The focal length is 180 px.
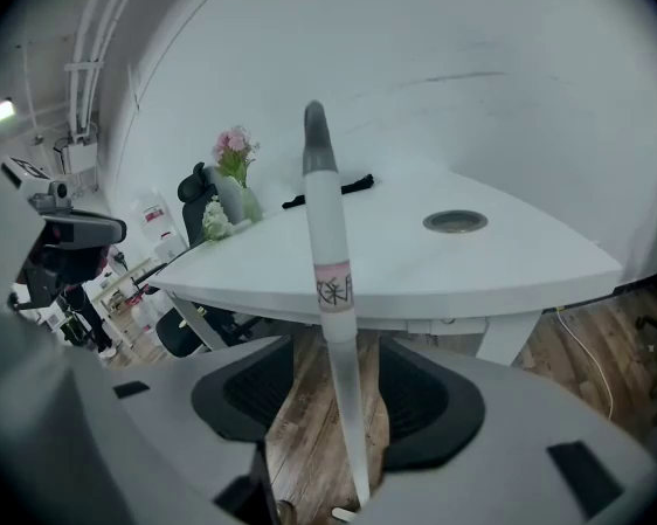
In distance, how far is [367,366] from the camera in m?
0.79

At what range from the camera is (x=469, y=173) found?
449 millimetres

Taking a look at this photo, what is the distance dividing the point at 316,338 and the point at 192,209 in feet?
3.63

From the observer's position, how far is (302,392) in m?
0.75

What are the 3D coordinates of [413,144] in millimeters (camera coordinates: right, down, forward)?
(278, -389, 476)

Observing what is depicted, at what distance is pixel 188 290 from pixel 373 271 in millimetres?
304

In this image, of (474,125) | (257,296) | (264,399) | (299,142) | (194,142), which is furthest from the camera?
(194,142)

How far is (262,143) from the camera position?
65.7 centimetres

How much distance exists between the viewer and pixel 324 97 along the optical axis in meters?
0.48

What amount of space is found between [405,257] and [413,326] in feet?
0.18

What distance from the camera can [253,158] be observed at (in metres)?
0.72

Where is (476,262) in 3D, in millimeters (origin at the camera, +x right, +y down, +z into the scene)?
(102, 1, 99)

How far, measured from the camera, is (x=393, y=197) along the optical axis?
12.66 inches

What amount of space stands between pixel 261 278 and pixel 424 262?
159 mm

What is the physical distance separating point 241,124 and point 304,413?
132.2cm

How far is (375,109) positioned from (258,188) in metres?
0.62

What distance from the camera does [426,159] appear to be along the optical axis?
486 millimetres

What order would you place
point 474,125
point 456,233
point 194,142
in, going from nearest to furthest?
point 456,233 → point 474,125 → point 194,142

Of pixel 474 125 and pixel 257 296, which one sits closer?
pixel 257 296

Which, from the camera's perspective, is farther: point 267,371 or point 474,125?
point 474,125

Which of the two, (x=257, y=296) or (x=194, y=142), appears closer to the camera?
(x=257, y=296)

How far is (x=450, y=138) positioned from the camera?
0.42 meters

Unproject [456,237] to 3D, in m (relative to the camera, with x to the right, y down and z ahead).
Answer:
(0.112, -0.021, 0.132)
